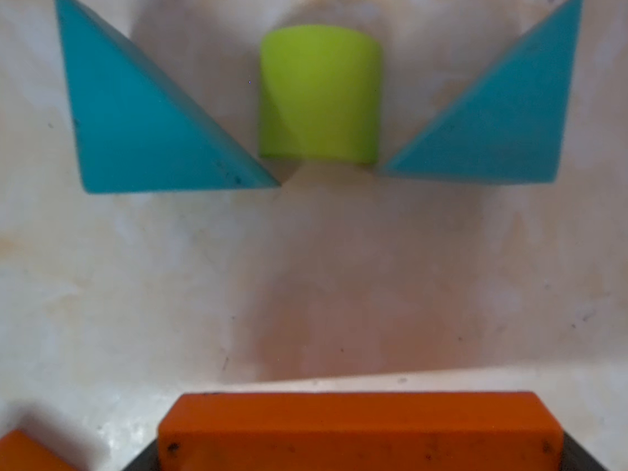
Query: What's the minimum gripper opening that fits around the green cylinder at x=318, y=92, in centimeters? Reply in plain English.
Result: The green cylinder at x=318, y=92 measures 3.3 cm across.
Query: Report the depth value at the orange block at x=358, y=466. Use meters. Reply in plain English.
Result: The range from the camera to the orange block at x=358, y=466 is 0.081 m.
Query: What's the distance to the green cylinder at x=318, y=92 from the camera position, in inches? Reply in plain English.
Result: The estimated depth of the green cylinder at x=318, y=92 from the camera is 3.8 in.
